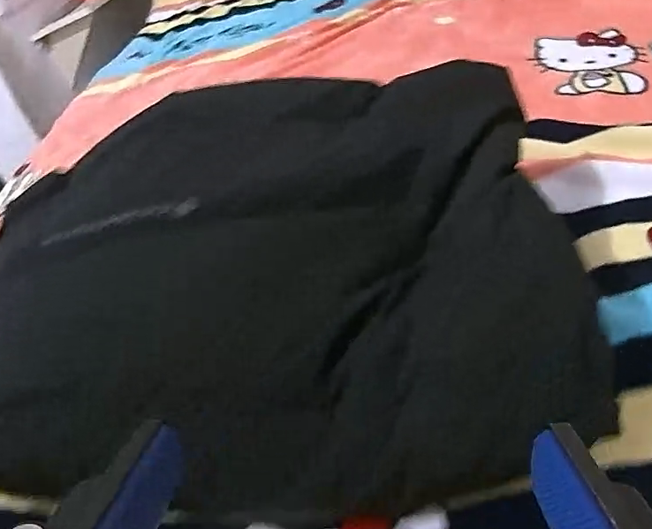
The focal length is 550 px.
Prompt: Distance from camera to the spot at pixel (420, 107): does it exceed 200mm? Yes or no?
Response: Yes

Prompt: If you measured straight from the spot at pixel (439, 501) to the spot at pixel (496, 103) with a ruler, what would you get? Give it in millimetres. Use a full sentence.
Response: The vector from the spot at pixel (439, 501) to the spot at pixel (496, 103) has a length of 247mm.

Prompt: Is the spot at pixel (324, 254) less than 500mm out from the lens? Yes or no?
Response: Yes

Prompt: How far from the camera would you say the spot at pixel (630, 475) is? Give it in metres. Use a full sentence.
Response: The spot at pixel (630, 475) appears at a camera distance of 0.224m.

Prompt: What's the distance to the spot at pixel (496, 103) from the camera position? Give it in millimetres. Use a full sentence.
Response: The spot at pixel (496, 103) lies at roughly 336mm from the camera.

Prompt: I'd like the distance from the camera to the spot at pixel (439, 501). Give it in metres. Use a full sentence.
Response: The spot at pixel (439, 501) lies at roughly 0.236m from the camera.

